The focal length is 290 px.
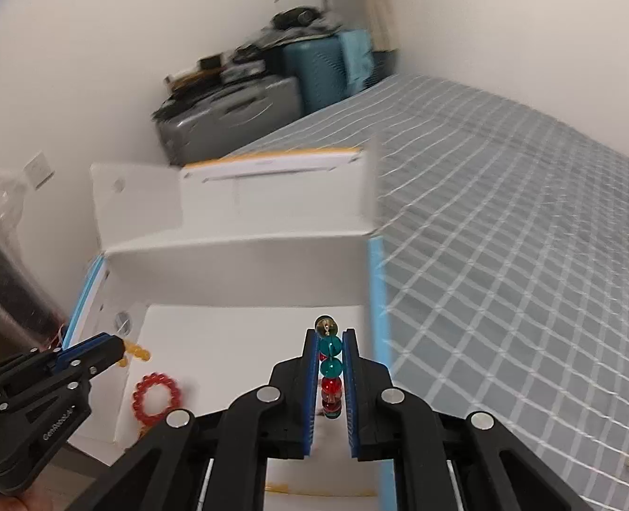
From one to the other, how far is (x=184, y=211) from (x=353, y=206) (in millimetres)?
316

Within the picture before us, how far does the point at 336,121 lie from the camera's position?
806 mm

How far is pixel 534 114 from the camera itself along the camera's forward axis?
0.681 metres

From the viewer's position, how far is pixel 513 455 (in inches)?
1.61

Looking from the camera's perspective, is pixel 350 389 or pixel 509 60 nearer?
pixel 350 389

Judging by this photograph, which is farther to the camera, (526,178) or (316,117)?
(316,117)

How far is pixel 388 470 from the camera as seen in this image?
0.134 meters

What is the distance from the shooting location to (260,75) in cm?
82.2

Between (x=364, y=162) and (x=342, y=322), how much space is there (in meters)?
0.273

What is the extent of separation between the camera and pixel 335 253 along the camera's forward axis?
0.917 ft

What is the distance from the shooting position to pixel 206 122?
27.84 inches

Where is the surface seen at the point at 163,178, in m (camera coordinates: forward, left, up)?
(0.446, 0.266, 0.136)

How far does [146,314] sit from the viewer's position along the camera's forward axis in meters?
0.377

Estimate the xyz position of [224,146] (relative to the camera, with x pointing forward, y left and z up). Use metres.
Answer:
(0.780, 0.267, 0.319)

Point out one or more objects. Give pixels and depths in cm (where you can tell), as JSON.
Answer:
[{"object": "bed", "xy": [537, 244], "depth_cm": 39.0}, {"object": "multicoloured bead bracelet", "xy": [331, 362]}, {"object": "red bracelet", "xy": [155, 397]}]

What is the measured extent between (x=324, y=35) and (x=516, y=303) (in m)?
1.032

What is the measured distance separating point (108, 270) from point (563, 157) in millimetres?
1038
